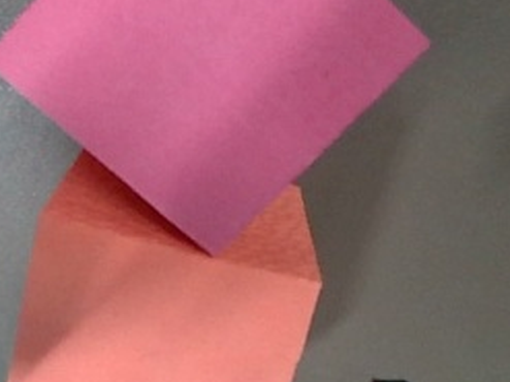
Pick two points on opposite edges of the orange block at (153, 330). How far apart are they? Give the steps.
Real size ≈ 5.8 cm
Edges: (26, 303), (296, 361)
Size in the image = √((296 - 26)² + (361 - 303)²) = 276 px
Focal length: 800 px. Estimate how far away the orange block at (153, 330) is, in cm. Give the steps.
Depth = focal length · real size / size in the image = 800 · 5.8 / 276 = 16.8 cm
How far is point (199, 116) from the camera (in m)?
0.15
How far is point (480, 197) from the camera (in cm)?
21.8
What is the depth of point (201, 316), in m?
0.17
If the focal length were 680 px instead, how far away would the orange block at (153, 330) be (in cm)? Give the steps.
Depth = focal length · real size / size in the image = 680 · 5.8 / 276 = 14.3 cm
